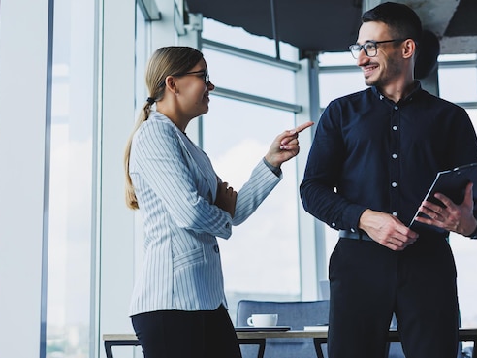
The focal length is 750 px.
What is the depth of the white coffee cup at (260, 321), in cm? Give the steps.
Endpoints: (246, 320), (278, 320)
True size ≈ 13.1 cm
Size in pixels = 278 − 246 = 32 px
Distance from the camera = focal length × true size / size in pixels = 750 × 13.1 / 32 = 307.0 cm
